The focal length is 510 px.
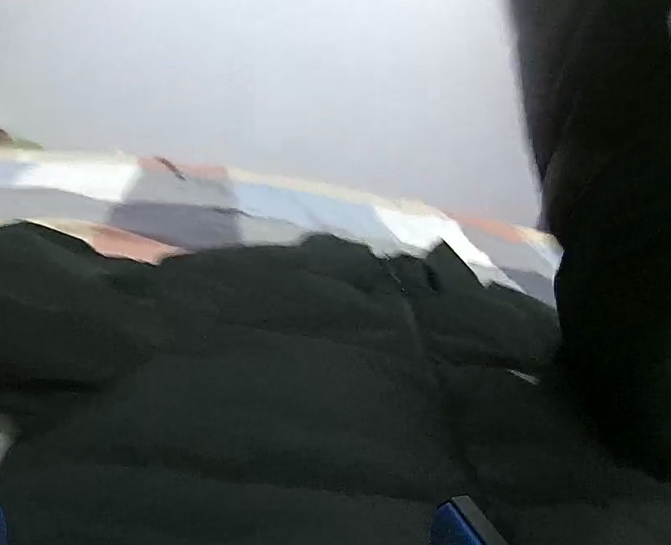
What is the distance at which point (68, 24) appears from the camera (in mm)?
1493

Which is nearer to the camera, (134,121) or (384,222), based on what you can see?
(384,222)

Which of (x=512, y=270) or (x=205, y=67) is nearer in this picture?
(x=512, y=270)

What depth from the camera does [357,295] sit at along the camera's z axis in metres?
0.505

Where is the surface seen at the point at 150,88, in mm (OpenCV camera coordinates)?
(-628, -687, 1678)

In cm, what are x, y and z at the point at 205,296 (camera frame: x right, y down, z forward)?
(-11.4, 2.1, 43.7)

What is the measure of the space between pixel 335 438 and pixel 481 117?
1.944 meters

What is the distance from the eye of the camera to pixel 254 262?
493 millimetres

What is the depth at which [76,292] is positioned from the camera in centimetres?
31.9

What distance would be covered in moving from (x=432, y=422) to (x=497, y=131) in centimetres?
191.6

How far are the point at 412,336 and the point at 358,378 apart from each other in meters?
0.111

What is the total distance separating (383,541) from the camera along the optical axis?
241 millimetres

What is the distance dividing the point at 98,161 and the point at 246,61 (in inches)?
40.74

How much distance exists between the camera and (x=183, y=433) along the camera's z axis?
11.09 inches

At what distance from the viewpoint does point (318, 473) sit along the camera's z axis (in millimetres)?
279

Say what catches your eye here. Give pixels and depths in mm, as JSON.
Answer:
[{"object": "black puffer jacket", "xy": [229, 475], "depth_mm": 260}]

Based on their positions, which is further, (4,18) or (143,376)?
(4,18)

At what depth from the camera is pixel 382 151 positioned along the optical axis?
1.977 m
